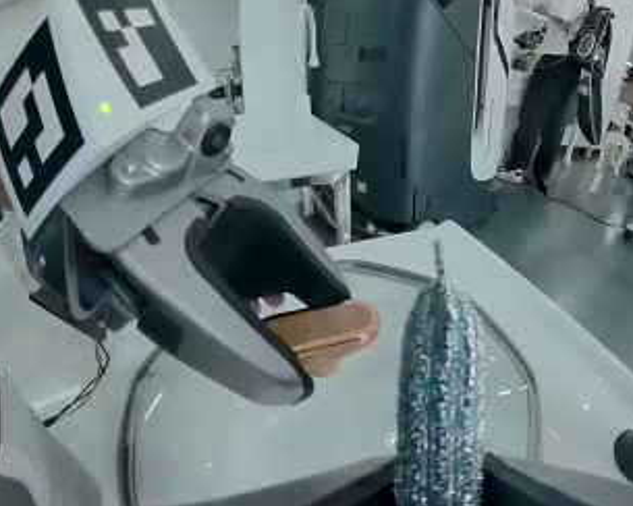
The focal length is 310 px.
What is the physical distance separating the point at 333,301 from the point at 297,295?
0.022 m

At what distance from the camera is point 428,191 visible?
43.57 inches

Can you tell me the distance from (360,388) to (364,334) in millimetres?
93

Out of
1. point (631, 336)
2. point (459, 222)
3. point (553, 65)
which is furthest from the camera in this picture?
point (553, 65)

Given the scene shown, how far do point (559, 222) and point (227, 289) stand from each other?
184.9cm

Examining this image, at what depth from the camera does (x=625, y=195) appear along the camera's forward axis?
1.678 meters

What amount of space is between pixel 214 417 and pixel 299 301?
110 millimetres

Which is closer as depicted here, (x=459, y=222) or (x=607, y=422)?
(x=607, y=422)

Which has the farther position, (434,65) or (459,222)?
(459,222)

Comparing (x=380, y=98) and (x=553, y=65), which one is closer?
(x=380, y=98)

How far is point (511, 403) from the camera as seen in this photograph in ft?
0.583

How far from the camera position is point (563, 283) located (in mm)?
980

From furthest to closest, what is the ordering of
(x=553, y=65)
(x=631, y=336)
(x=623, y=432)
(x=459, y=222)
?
(x=553, y=65)
(x=459, y=222)
(x=631, y=336)
(x=623, y=432)

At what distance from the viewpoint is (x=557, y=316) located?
0.772 feet

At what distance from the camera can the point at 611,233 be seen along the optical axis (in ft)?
4.052

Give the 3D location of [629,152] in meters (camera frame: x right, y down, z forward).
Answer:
(3.307, -1.348, 2.247)

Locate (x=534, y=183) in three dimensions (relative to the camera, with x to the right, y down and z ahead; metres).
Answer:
(1.441, -0.544, 1.772)

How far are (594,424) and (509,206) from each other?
68.74 inches

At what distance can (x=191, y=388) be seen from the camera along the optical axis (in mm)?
241

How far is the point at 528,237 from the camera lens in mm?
1284

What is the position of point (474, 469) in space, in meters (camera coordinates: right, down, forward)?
(0.038, 0.059, 0.064)

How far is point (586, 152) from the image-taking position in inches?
97.38

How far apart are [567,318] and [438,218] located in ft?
3.309
